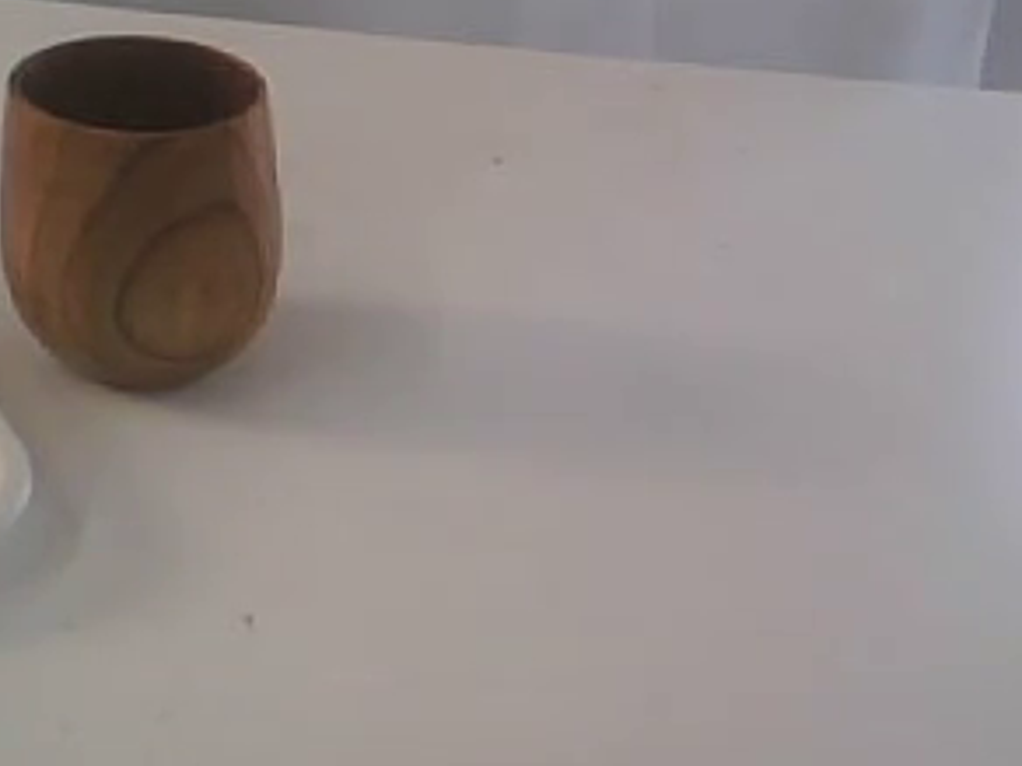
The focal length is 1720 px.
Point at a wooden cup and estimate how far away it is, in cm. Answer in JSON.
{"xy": [138, 204], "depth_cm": 46.3}
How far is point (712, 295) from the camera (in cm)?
57.2
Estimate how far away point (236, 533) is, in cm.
43.9
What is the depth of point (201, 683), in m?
0.390
